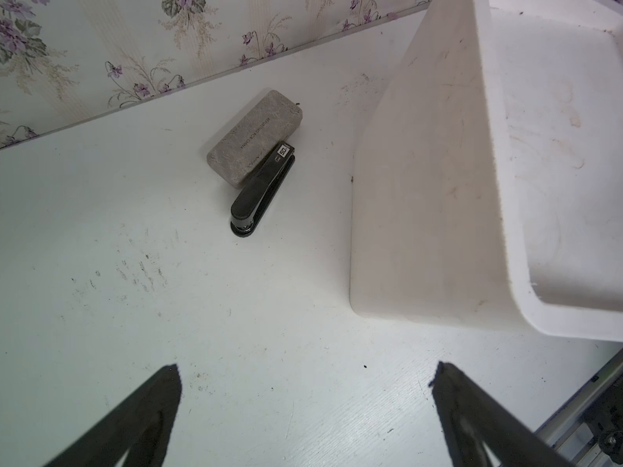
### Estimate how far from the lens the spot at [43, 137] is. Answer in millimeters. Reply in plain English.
From the lens, the spot at [43, 137] is about 386 mm away.

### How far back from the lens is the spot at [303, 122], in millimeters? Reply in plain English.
Measured from the camera, the spot at [303, 122] is 460 mm away.

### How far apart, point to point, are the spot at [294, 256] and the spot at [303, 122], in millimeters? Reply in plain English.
The 3D distance between the spot at [294, 256] and the spot at [303, 122] comes to 225 mm.

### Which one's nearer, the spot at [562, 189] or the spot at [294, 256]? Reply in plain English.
Between the spot at [562, 189] and the spot at [294, 256], the lens is nearest to the spot at [562, 189].

